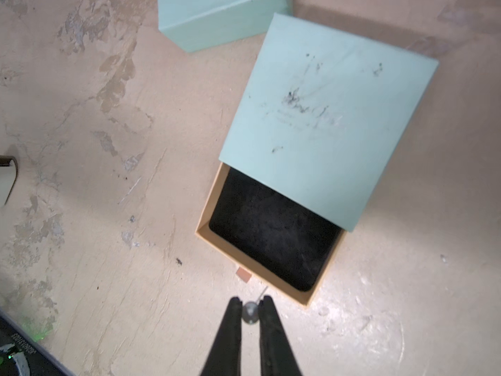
Q: Does the end effector need a leftward or rightward shift to align with the mint jewelry box near <325, 117>?
A: right
Q: Along the gripper's forward direction, how far do the fingertips have left to the mint jewelry box near <325, 117>?
A: 2.9 in
Q: how far is the earrings near <250, 313> away from the gripper tips
A: 0.3 in
Q: Robot, how far up or down in your own frame do you need to shift to line up with the mint jewelry box near <325, 117>?
A: 2.3 in up
